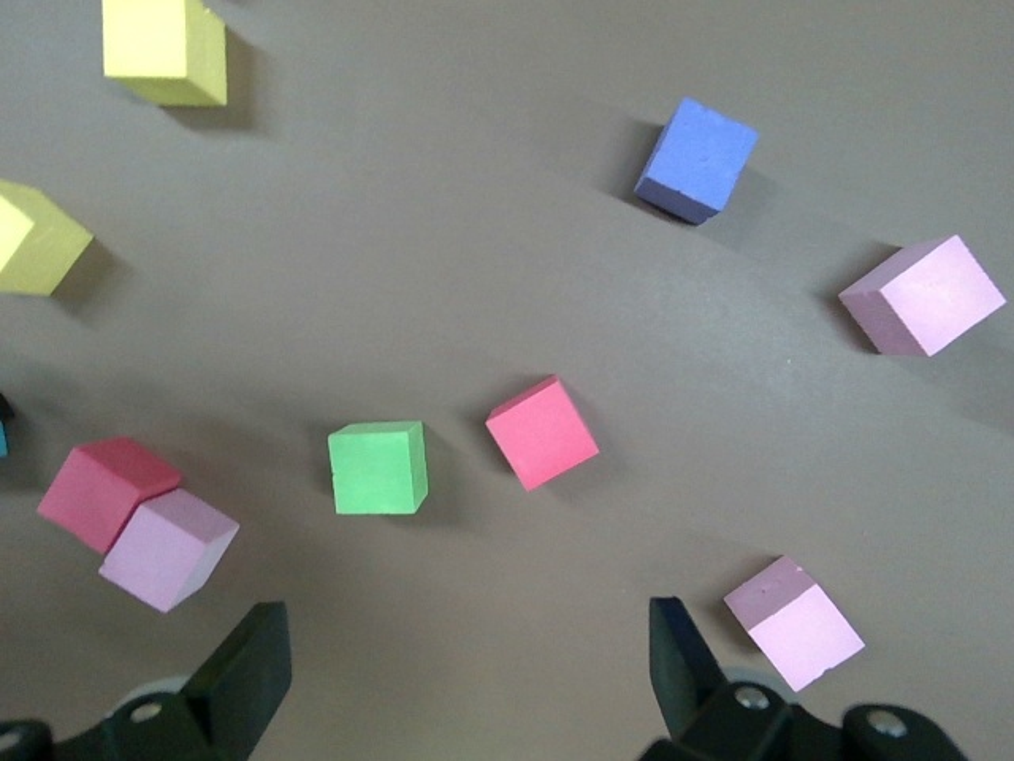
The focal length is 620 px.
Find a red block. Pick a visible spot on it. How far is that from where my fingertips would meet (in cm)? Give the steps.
Where the fingertips would meet: at (470, 606), depth ≈ 16.4 cm
Red block: at (106, 476), depth ≈ 45.0 cm
Forward = object depth − fingertip depth = 45.0 − 16.4 = 28.6 cm
Right of the fingertips ≈ -28.8 cm
Down from the fingertips ≈ 1.0 cm
Straight-line distance = √(forward² + right² + down²) = √(28.6² + (-28.8)² + 1.0²) = 40.6 cm
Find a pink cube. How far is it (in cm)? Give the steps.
Location: (930, 292)
Edges: (892, 257), (952, 340)
Span in the image = √((952 − 892)² + (340 − 257)²) = 102 px
Real span ≈ 7.2 cm
Distance = focal length × real span ÷ span in the image = 620 × 7.2 ÷ 102 = 43.8 cm
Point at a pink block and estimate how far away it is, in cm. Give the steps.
Location: (541, 432)
Edges: (519, 396), (562, 472)
Span in the image = √((562 − 519)² + (472 − 396)²) = 87 px
Real span ≈ 6.2 cm
Distance = focal length × real span ÷ span in the image = 620 × 6.2 ÷ 87 = 44.2 cm
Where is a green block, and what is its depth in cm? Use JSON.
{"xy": [377, 458], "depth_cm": 44.1}
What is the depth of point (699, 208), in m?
0.430
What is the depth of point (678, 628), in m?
0.130
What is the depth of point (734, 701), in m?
0.103
